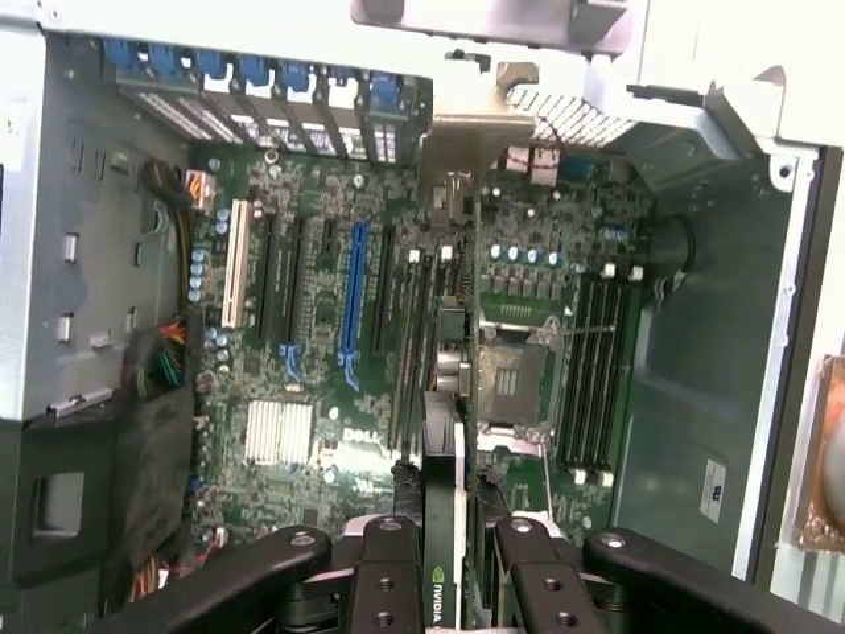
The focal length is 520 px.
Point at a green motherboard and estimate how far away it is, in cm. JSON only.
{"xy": [304, 436], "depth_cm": 36.6}
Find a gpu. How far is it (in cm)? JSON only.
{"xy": [446, 449], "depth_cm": 13.2}
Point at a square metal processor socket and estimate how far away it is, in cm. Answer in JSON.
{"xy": [510, 375], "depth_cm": 37.4}
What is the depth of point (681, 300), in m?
0.326
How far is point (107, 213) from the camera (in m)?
0.269
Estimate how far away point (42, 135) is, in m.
0.217
